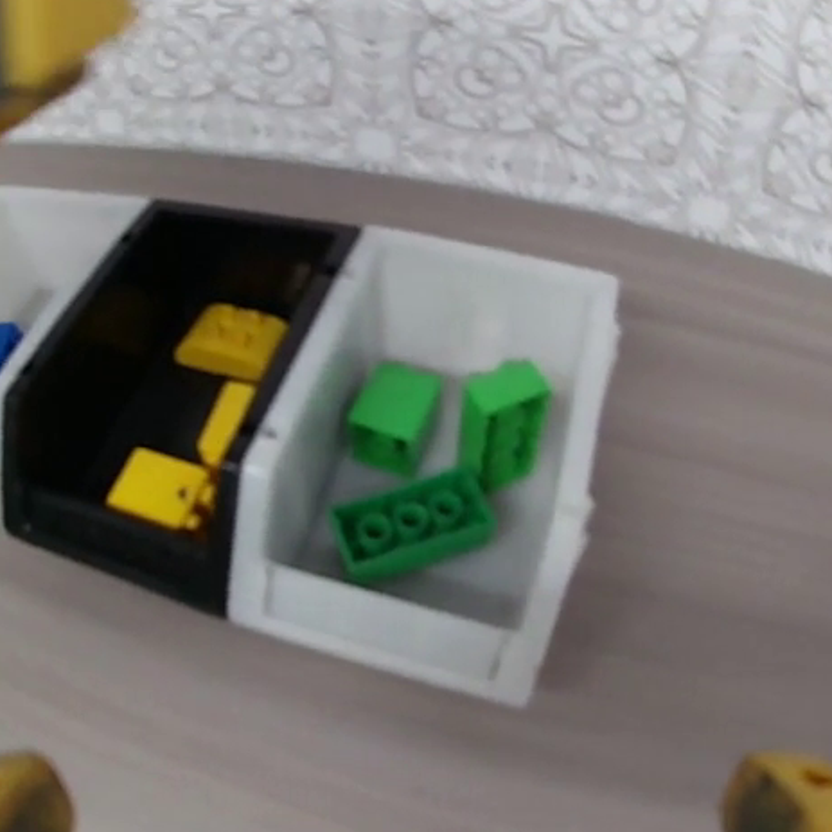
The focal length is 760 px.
**Question:** Would a right-to-left scan of this photo reach the green lego seen at (394, 532) before the yellow lego seen at (234, 340)?
**Answer:** Yes

**Question:** If I put my fingers on the left side of the yellow lego seen at (234, 340), from the camera's view, are they between the yellow lego seen at (234, 340) and the green lego seen at (394, 532)?
**Answer:** No

